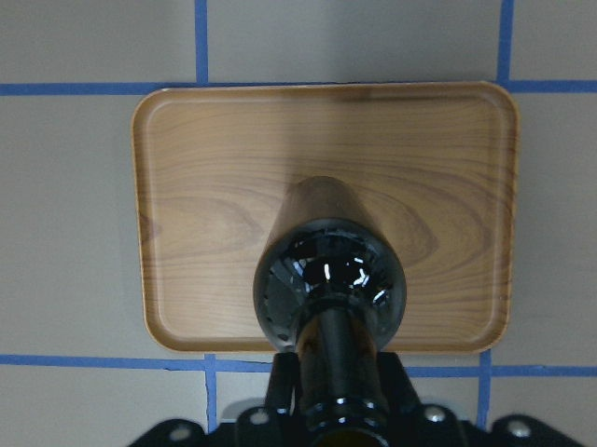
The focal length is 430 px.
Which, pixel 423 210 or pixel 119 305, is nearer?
pixel 423 210

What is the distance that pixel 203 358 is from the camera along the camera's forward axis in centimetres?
38.5

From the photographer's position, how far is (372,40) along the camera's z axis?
34.1 cm

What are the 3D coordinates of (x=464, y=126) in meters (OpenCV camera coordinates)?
(0.129, -0.077, 0.345)

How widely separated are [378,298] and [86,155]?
29.2 cm

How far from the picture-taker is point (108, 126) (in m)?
0.36

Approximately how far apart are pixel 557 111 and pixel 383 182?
149 mm

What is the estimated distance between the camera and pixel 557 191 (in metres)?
0.35

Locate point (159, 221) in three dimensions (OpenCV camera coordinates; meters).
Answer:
(-0.121, -0.001, 0.365)

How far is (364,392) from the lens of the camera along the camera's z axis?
12.1cm

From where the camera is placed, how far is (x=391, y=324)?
7.54 inches

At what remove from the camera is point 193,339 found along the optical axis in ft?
1.25

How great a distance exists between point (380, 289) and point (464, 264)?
0.20 m

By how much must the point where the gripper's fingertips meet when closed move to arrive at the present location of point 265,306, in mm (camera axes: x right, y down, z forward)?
(-28, -21, 32)

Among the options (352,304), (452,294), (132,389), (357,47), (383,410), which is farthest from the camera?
(132,389)

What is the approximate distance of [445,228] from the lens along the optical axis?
0.36 meters

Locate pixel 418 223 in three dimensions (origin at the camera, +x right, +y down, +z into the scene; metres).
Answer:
(0.096, 0.000, 0.358)

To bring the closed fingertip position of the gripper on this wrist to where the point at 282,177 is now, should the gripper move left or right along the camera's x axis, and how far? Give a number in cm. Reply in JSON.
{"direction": "left", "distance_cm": 2.9}

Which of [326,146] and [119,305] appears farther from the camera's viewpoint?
[119,305]

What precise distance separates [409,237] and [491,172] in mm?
83

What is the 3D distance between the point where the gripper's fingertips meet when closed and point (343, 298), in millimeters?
31

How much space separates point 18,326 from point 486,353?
41.7cm

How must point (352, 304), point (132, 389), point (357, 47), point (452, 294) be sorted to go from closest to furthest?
point (352, 304) → point (357, 47) → point (452, 294) → point (132, 389)

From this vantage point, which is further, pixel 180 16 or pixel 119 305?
pixel 119 305

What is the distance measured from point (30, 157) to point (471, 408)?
0.44 metres

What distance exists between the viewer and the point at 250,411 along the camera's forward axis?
0.12 meters

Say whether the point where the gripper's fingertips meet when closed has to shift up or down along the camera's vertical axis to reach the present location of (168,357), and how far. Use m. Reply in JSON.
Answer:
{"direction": "down", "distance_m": 0.062}
